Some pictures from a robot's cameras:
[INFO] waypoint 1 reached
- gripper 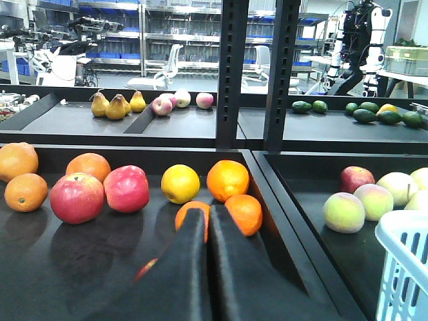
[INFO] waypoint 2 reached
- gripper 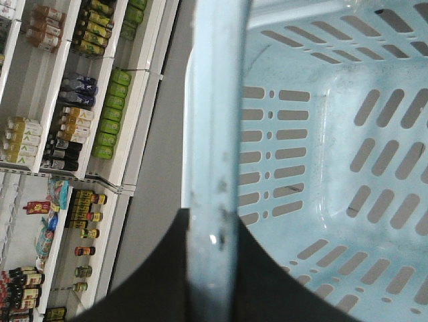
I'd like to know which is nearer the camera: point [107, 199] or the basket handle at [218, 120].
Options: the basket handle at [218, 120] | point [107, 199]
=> the basket handle at [218, 120]
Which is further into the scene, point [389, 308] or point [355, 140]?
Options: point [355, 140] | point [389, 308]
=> point [355, 140]
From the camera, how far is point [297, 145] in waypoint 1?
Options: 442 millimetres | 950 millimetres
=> 950 millimetres
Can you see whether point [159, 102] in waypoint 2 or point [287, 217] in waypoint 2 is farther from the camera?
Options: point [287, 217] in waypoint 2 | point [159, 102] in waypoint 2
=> point [159, 102] in waypoint 2
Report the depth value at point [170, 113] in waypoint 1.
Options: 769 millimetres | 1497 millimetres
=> 1497 millimetres
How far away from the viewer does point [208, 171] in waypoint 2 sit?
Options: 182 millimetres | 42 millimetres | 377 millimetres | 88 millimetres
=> 88 millimetres
